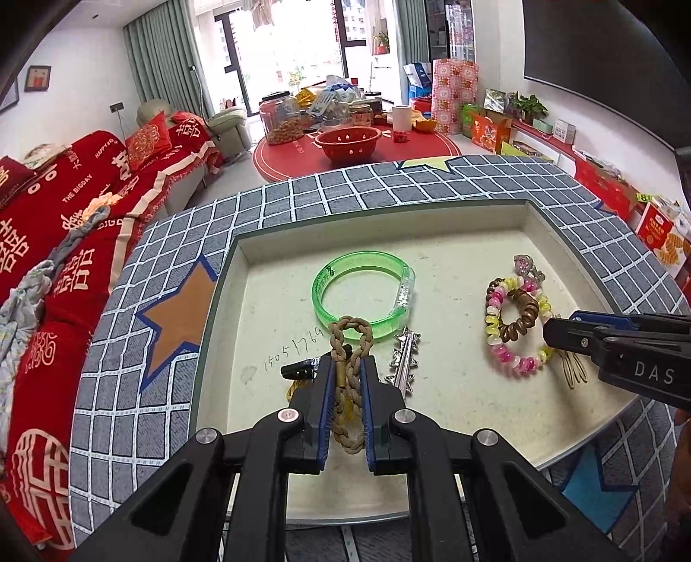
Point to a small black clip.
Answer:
(298, 370)

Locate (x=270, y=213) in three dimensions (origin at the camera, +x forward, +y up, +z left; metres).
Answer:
(0.302, 0.099, 0.094)

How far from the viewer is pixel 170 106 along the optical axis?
1746 millimetres

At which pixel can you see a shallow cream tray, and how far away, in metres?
(277, 268), 0.229 metres

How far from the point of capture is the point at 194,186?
4.884ft

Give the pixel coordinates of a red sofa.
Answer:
[65,208]

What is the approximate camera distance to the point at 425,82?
2.075 m

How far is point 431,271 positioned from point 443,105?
2.437 m

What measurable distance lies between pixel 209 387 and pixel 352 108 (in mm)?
1054

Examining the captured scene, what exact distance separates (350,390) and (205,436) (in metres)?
0.068

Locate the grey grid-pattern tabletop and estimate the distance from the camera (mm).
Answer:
(173, 242), 304 mm

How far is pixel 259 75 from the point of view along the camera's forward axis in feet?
9.724

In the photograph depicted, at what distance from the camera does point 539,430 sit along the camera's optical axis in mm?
114

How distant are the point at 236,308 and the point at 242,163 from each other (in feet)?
7.625

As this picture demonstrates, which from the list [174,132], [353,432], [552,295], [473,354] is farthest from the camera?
[174,132]

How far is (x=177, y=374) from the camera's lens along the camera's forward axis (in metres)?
0.171

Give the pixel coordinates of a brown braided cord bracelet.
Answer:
[348, 346]

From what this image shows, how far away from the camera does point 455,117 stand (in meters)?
1.890

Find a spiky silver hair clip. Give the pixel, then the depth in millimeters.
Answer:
(404,361), 151 millimeters

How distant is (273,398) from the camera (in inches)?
6.03

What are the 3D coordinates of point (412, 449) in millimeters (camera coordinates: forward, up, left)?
(66, -44, -19)

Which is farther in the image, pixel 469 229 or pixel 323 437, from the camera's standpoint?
pixel 469 229

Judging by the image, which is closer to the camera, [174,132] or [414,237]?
[414,237]
